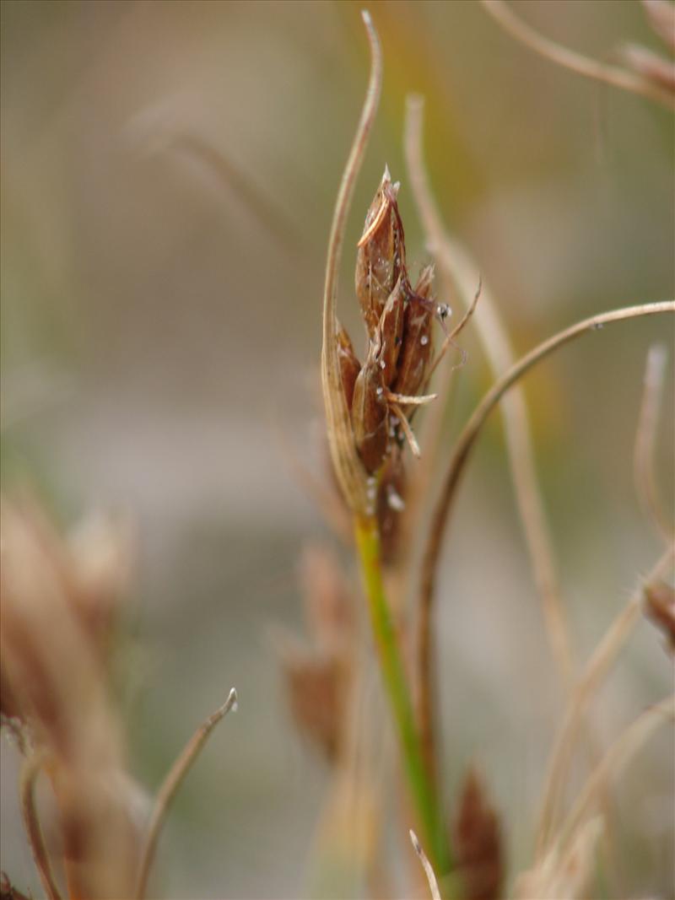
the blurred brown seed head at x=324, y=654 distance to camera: 5.7 cm
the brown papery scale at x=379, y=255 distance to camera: 4.1 cm
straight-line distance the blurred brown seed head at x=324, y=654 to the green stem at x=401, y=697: 1.1 cm
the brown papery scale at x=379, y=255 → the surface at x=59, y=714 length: 1.8 cm
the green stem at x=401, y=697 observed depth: 4.6 cm
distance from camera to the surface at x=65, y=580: 4.9 cm
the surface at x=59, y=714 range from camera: 4.6 cm
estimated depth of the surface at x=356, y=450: 4.3 cm
